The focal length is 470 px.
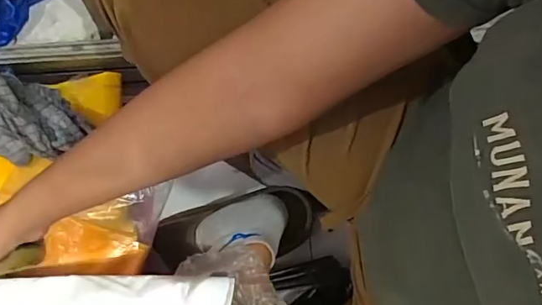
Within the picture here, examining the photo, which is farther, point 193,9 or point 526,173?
point 193,9

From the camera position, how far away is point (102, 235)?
513 mm

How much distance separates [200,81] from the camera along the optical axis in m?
0.305

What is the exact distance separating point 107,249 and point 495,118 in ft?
1.351

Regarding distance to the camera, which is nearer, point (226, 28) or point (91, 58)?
point (226, 28)

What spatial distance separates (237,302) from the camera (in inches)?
15.09

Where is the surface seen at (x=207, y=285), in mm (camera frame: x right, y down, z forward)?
(-51, 106, 364)

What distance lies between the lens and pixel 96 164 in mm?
350

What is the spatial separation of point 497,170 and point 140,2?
0.825 ft

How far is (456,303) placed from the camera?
12.05 inches

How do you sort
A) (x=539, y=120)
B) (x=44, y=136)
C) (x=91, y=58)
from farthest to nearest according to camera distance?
(x=91, y=58) > (x=44, y=136) > (x=539, y=120)

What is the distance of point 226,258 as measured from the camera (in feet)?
1.281

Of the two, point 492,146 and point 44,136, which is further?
point 44,136

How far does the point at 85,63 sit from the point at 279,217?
12.41 inches

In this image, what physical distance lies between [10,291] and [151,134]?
250mm

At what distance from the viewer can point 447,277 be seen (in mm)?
310

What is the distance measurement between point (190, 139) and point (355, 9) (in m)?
0.145

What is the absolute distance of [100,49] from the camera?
22.75 inches

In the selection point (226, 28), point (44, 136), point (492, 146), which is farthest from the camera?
point (44, 136)

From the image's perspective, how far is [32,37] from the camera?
588mm

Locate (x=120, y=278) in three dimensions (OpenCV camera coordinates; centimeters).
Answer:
(-13.5, 11.3, 40.3)

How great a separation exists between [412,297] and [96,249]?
13.32 inches

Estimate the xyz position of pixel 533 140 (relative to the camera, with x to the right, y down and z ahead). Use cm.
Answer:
(12.4, -0.5, 23.3)
